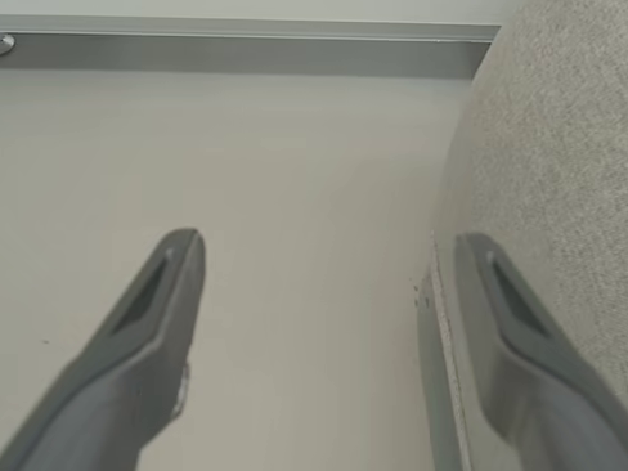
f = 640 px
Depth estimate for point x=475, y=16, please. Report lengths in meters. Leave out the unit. 0.576
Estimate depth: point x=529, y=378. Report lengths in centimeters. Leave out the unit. 8.1
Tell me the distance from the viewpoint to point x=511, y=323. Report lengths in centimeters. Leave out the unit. 8.8
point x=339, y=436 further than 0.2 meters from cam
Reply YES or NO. YES
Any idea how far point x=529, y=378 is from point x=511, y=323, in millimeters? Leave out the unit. 9
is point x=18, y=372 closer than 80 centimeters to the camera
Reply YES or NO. YES
